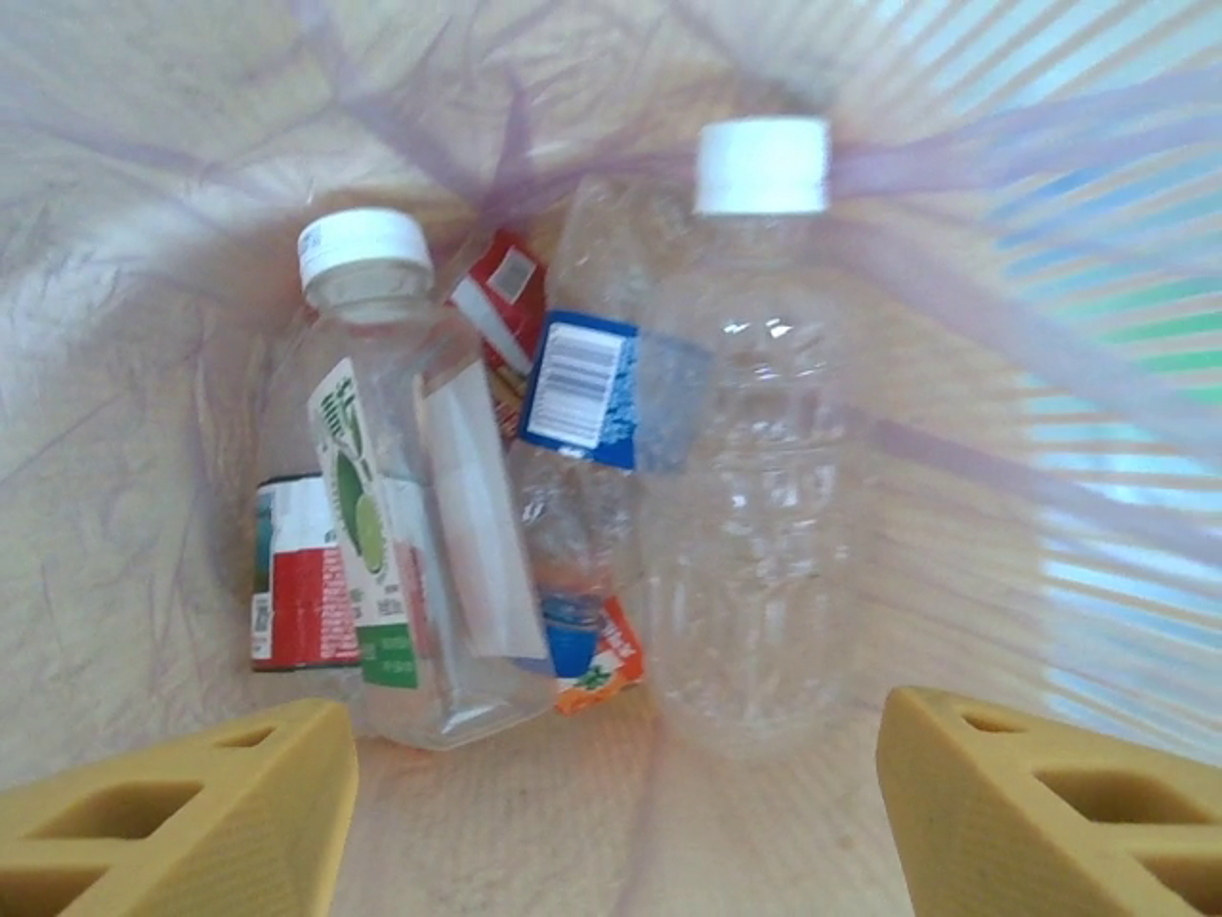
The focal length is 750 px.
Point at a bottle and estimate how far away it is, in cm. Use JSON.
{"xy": [455, 669], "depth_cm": 20.5}
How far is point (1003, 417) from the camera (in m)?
0.161
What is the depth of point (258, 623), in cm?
24.7
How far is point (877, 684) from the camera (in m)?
0.200
